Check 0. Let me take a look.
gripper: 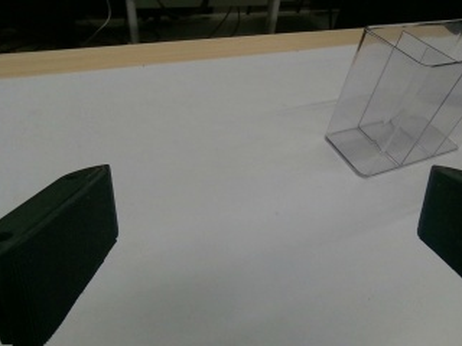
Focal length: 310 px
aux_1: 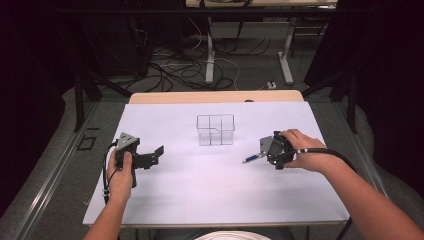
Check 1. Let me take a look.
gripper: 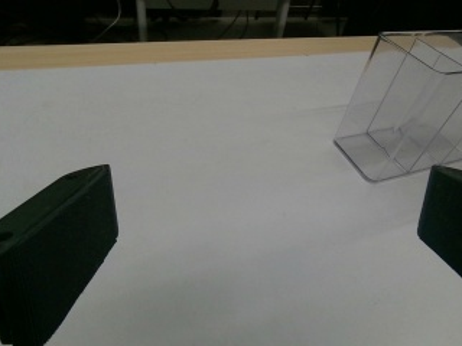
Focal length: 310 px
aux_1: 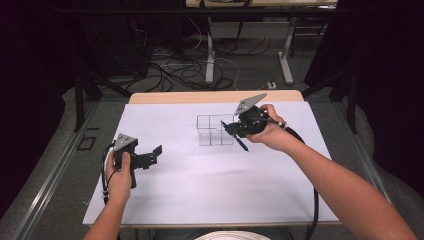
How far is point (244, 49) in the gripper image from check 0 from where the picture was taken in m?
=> ~0.434 metres
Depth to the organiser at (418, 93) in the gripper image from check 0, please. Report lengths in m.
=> ~0.199 metres
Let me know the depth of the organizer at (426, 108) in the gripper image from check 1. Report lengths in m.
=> ~0.205 metres
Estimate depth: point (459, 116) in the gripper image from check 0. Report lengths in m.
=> ~0.241 metres
